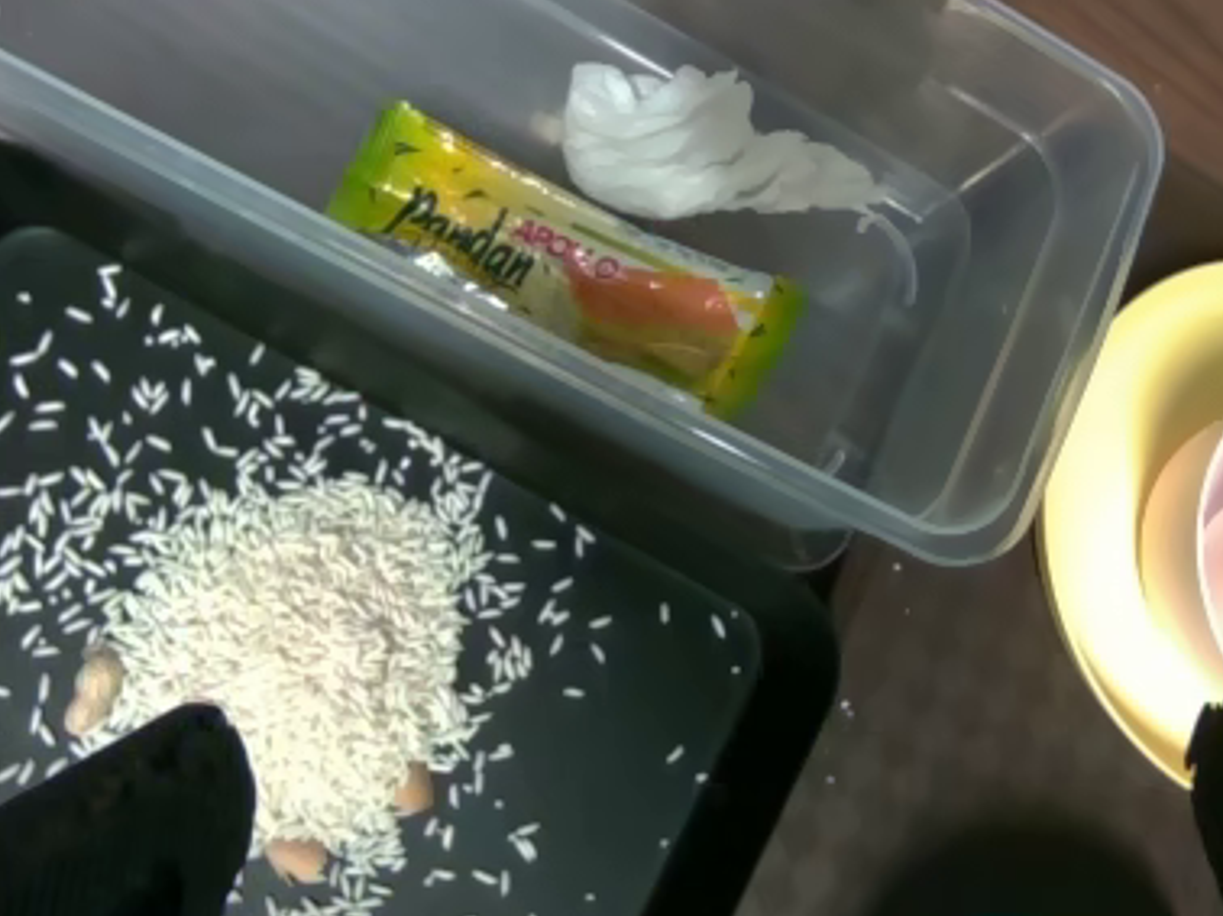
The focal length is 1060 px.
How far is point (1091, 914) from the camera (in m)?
0.326
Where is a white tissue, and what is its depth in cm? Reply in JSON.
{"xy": [664, 153], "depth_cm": 30.3}
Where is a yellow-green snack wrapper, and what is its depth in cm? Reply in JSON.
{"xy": [658, 305], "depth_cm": 31.0}
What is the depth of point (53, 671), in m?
0.270
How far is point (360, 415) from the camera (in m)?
0.301
